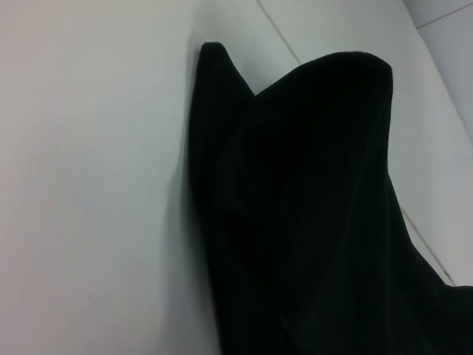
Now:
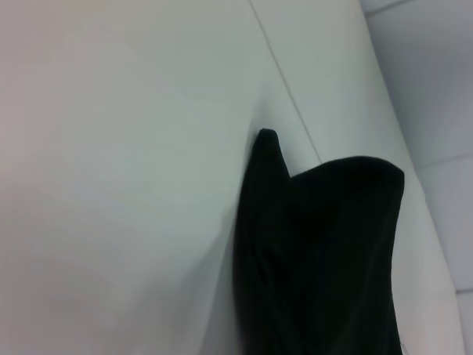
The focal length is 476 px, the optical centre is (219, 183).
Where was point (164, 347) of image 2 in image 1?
[14, 340]
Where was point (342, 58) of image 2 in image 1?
out of view
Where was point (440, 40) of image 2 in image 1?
out of view
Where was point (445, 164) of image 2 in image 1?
[452, 17]
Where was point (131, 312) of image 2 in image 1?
out of view
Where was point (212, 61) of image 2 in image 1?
out of view
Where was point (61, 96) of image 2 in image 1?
out of view
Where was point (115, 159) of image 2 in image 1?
out of view
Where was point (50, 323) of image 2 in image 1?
out of view
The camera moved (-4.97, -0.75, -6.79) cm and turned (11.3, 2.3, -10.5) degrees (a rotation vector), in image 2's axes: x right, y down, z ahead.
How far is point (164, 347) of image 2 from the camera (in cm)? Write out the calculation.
Same point in image 1: (14, 340)
Lens distortion: small
Without the rotation = (14, 340) rotated by (-11.3, -2.3, 10.5) degrees = (-65, 409)
Shift in x = -65 - 164 = -229 px
Pixels from centre = -65 - 219 = -284 px
Depth = (focal length * move right - pixels from centre * move ahead) / shift = (476 * (-4.97) - (-284) * (-6.79)) / (-229) = (-2365.72 - 1928.36) / (-229) = -4294.08 / (-229) = 18.8 cm
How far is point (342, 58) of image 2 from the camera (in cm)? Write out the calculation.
Same point in image 1: out of view, so can't triangulate
Depth by eye: about 63.9 cm
